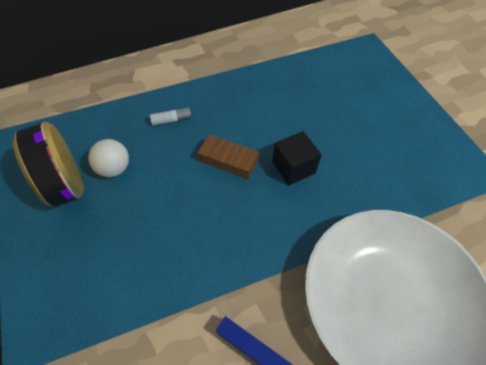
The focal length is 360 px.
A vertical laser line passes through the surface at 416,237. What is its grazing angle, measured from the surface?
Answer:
49°
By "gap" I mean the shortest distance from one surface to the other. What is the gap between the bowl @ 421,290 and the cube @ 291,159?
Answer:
7.2 centimeters
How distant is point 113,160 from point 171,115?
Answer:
10.1 centimeters
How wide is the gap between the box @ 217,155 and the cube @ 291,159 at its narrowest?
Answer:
1.6 centimeters
